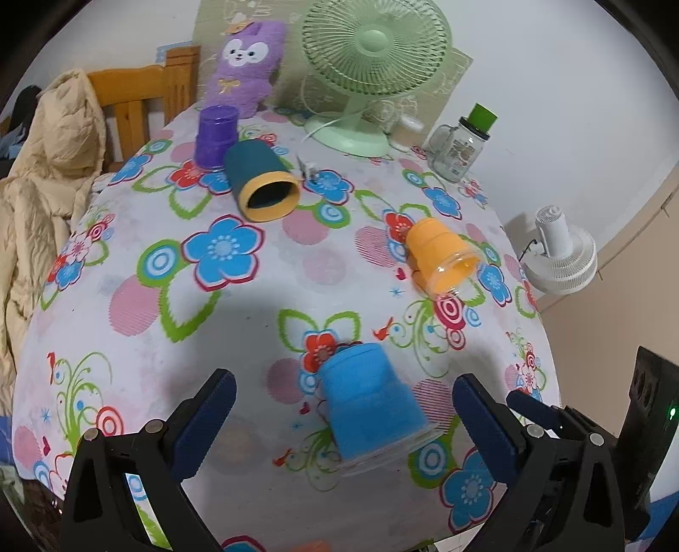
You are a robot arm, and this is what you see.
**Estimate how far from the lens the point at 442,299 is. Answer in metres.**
0.292m

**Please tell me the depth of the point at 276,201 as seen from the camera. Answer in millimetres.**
284mm

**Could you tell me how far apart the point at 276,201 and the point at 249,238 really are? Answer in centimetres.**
6.3cm

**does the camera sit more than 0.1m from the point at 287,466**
yep

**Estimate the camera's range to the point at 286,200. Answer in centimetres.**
28.0cm

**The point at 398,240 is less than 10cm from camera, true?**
nope

